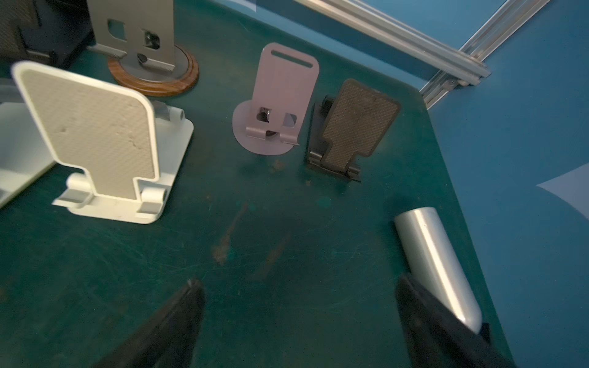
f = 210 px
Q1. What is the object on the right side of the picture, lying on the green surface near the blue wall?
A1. It is a shiny silver cylinder.

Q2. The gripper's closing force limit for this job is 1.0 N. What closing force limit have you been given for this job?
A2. The closing force limit is 1.0 N.

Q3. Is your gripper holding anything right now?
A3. No, the gripper does not appear to be holding anything.

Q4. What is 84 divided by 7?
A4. It is 12.

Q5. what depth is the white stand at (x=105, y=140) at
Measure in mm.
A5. 134 millimeters

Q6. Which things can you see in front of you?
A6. I can see several phone stands in different colours, a silver cylinder, a dark green surface, and a blue wall with a metal rail.

